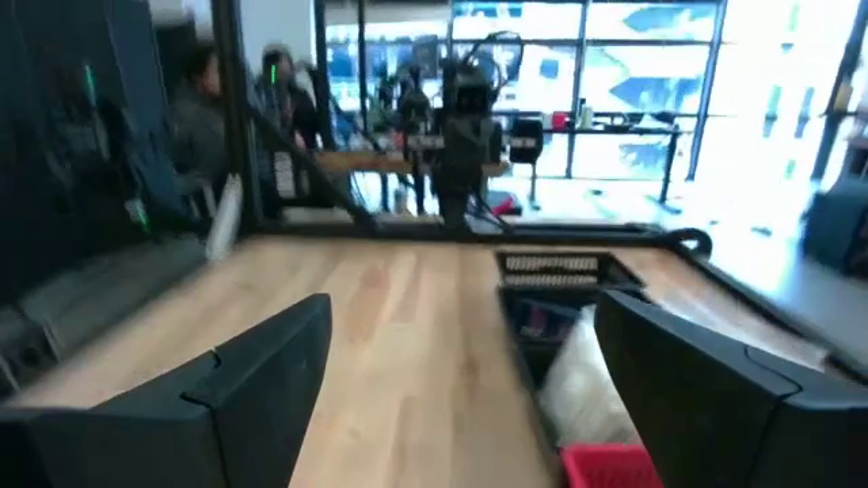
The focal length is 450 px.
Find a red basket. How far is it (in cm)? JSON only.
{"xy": [601, 465], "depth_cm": 24.9}
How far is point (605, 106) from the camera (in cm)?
417.6
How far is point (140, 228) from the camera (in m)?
0.795
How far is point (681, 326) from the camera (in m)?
0.084
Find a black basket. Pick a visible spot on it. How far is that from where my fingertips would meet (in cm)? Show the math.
Where the fingertips would meet: at (473, 318), depth ≈ 10.9 cm
Black basket: at (535, 270), depth ≈ 58.7 cm
Ahead = object depth - fingertip depth = 58.7 - 10.9 = 47.8 cm
Right of the fingertips ≈ 12.8 cm
Down from the fingertips ≈ 1.8 cm
Total distance = sqrt(ahead^2 + right^2 + down^2) = sqrt(47.8^2 + 12.8^2 + 1.8^2) = 49.5 cm
